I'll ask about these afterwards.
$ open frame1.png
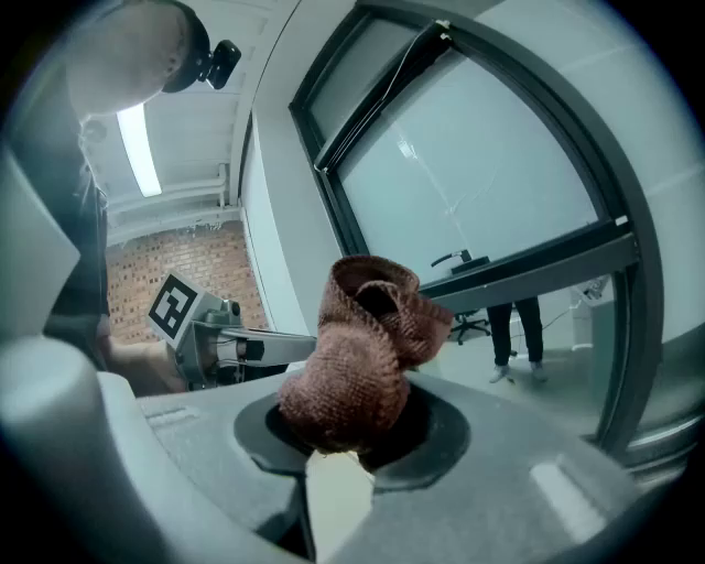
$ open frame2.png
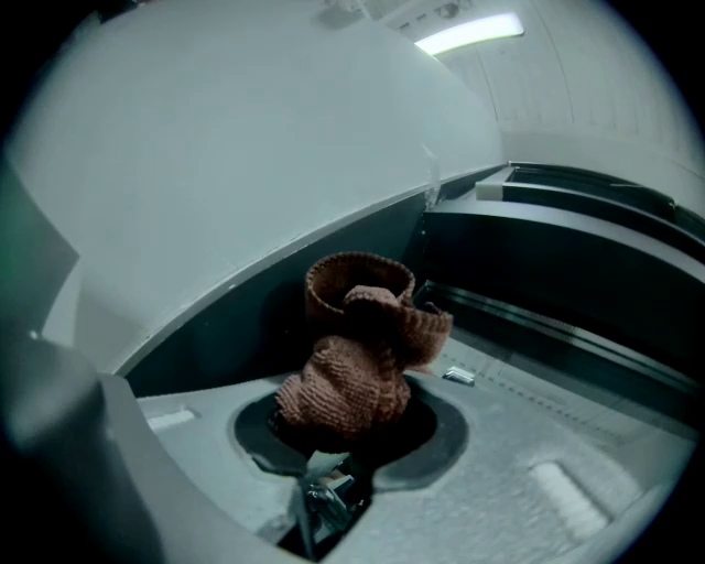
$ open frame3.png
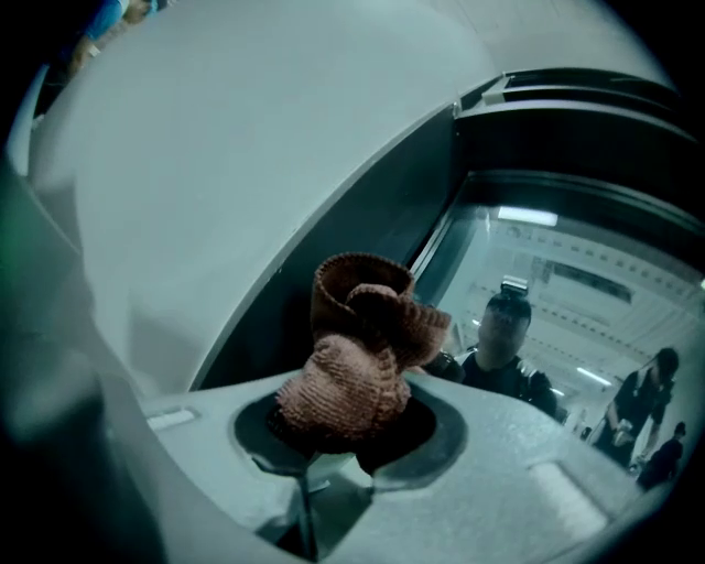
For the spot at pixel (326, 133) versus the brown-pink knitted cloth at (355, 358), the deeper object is the spot at pixel (326, 133).
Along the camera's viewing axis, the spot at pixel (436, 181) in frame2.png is 149 millimeters out.
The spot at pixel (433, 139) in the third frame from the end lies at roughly 422 millimeters from the camera.
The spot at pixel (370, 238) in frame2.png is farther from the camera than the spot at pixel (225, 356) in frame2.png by 48 millimeters.
